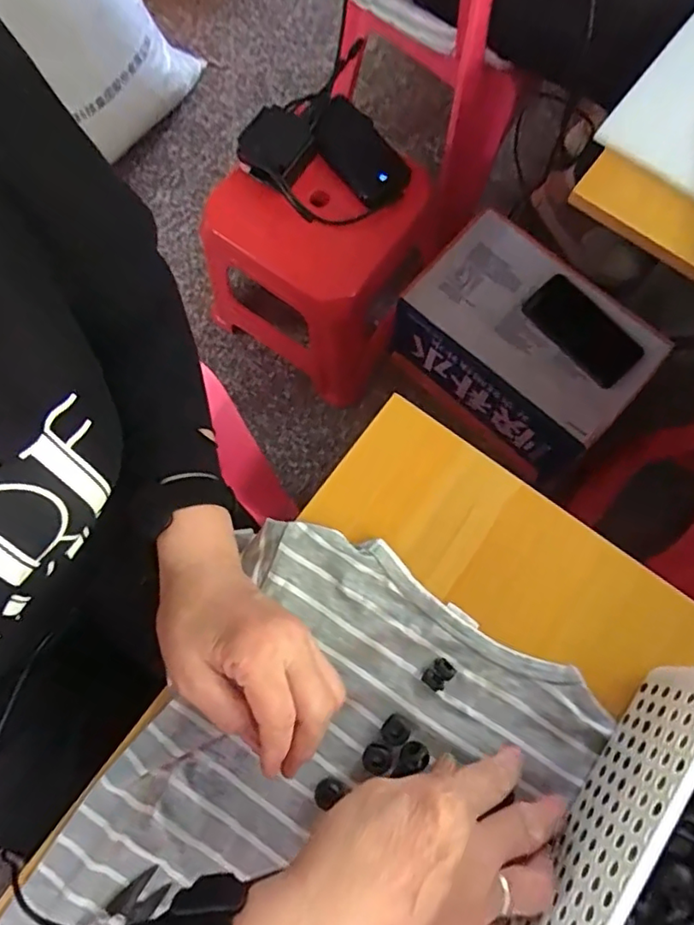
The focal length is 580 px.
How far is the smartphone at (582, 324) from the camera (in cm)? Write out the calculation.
Edge pixels: (537, 289), (627, 373)
Physical size across the view: about 17.0 cm
Size in the image = sqrt((627 - 537)^2 + (373 - 289)^2) = 123 px
Distance from the camera = focal length * physical size / size in the image = 580 * 17.0 / 123 = 80.2 cm
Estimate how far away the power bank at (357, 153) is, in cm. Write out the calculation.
Edge pixels: (323, 108), (399, 198)
Physical size across the view: about 15.2 cm
Size in the image = sqrt((399 - 323)^2 + (198 - 108)^2) = 118 px
Distance from the camera = focal length * physical size / size in the image = 580 * 15.2 / 118 = 74.7 cm
